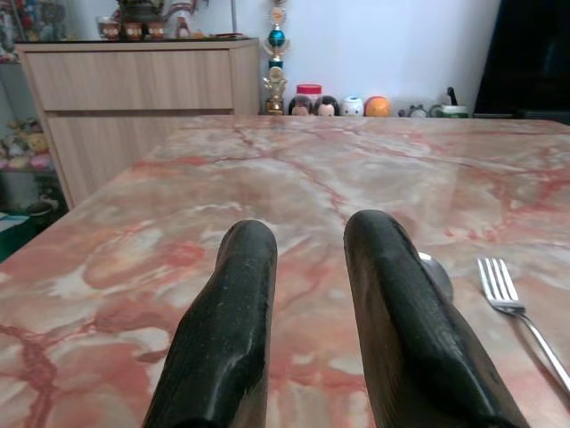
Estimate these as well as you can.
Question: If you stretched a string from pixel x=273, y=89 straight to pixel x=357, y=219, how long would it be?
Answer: 1.383 m

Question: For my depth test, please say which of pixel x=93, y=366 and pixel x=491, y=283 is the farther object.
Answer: pixel x=491, y=283

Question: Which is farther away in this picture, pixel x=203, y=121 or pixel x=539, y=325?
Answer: pixel x=203, y=121

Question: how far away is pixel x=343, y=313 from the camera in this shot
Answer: 0.261 m

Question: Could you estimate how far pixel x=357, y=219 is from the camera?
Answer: 0.103 m

